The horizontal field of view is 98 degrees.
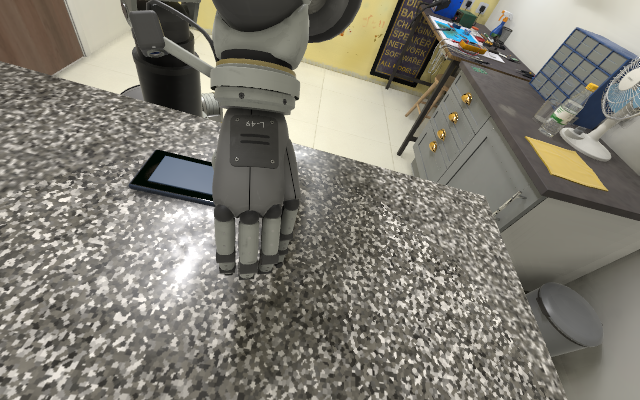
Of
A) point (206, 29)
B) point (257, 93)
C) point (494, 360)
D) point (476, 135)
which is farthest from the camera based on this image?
point (206, 29)

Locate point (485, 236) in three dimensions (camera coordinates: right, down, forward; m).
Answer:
(0.263, 0.058, 0.442)

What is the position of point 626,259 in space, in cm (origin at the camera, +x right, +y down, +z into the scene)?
(122.9, 23.9, 111.6)

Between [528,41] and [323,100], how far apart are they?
4.923 feet

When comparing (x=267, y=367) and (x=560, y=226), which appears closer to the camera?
(x=267, y=367)

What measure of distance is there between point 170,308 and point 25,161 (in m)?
0.257

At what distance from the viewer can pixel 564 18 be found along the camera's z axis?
5.443 feet

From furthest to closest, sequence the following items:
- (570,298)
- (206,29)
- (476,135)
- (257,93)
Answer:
(206,29) > (476,135) > (570,298) > (257,93)

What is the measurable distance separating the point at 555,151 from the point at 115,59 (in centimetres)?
272.0

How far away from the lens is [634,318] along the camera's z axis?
105.3cm

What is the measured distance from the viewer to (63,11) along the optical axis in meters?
1.725

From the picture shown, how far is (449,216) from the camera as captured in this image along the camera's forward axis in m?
0.451

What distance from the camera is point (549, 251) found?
1.137m

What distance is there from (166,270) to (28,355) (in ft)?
0.359

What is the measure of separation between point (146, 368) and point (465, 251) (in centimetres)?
40.5

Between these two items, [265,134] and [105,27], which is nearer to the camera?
[265,134]

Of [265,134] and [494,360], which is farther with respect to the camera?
[494,360]

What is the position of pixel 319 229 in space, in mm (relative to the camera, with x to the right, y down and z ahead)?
(-1, 39, 368)

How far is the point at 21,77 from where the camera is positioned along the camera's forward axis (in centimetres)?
41.0

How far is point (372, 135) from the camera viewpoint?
2248mm

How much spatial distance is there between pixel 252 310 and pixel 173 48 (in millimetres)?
239

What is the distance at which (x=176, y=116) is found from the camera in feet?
1.447

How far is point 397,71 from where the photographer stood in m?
2.797
